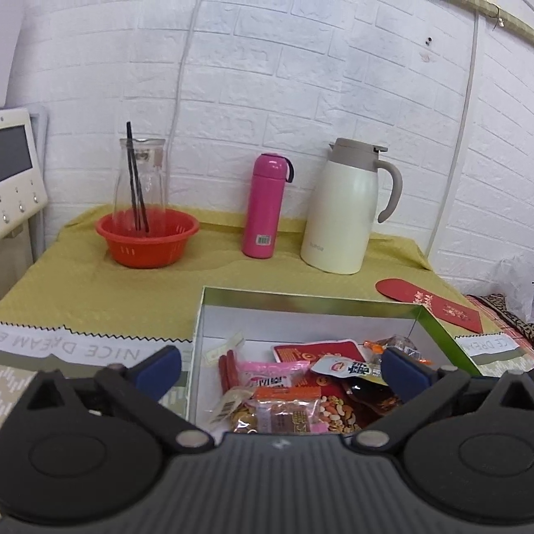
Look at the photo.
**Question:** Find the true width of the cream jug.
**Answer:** 15.2 centimeters

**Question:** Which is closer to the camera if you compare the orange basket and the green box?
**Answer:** the green box

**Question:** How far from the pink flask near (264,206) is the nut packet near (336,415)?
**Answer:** 41.0 centimeters

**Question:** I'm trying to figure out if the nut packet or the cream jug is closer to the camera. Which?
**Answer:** the nut packet

